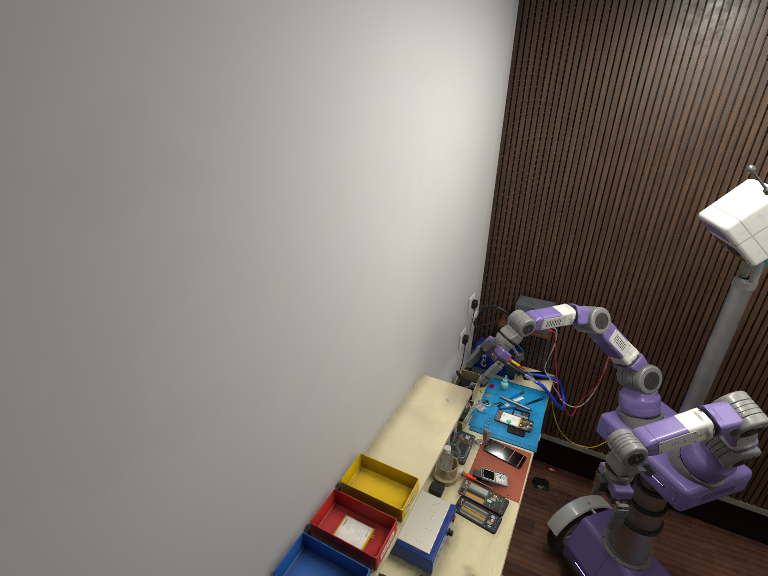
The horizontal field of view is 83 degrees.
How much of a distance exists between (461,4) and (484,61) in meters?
0.319

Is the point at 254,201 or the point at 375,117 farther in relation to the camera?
the point at 375,117

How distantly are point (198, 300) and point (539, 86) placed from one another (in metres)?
1.720

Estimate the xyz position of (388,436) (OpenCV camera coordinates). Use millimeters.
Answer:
(14, 468, 1360)

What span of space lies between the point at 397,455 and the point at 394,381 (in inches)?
8.85

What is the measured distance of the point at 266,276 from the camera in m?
0.724

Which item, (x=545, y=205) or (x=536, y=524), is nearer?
(x=545, y=205)

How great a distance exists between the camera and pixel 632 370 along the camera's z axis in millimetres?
1567

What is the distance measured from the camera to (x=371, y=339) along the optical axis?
116.3cm

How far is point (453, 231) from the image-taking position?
161.3 centimetres

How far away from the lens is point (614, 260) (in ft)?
6.288

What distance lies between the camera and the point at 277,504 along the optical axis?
3.006ft

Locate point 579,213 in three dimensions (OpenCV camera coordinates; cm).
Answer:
(87.0, -33.2, 192.0)

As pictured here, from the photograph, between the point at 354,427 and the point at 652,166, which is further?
the point at 652,166

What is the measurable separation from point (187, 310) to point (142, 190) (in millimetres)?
172

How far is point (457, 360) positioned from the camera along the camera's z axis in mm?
2149

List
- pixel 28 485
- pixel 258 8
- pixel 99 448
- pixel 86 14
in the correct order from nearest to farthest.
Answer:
pixel 86 14 < pixel 28 485 < pixel 99 448 < pixel 258 8

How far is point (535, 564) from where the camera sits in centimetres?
211.6

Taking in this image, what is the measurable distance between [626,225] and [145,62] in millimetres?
1886

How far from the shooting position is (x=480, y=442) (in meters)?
1.826

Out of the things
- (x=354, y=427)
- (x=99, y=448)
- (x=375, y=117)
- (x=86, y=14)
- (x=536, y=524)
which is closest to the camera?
(x=86, y=14)

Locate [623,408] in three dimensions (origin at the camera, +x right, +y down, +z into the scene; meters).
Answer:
(0.902, 0.454, 1.625)

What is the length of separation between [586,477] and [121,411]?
2.733 meters
